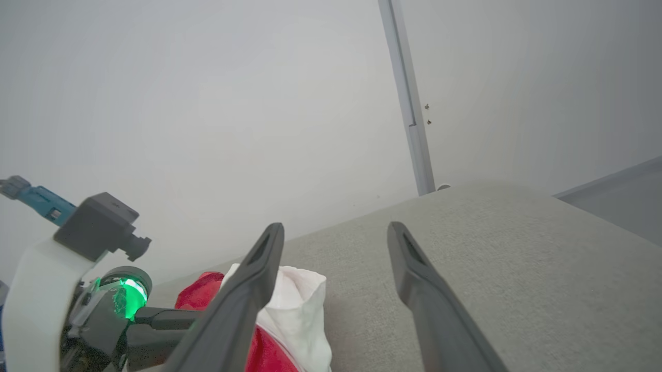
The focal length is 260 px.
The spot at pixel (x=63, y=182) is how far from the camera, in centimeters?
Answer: 53.7
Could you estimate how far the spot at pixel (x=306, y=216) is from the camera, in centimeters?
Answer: 64.0
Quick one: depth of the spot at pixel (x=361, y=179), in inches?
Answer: 24.6
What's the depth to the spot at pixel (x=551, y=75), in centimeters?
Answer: 60.8
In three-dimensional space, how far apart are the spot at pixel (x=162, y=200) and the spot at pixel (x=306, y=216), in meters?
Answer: 0.334
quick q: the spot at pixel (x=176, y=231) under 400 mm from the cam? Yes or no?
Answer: No
